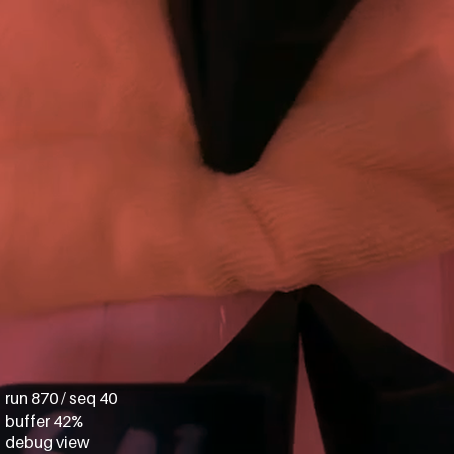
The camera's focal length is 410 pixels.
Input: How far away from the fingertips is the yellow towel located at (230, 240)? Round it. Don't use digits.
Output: Three centimetres
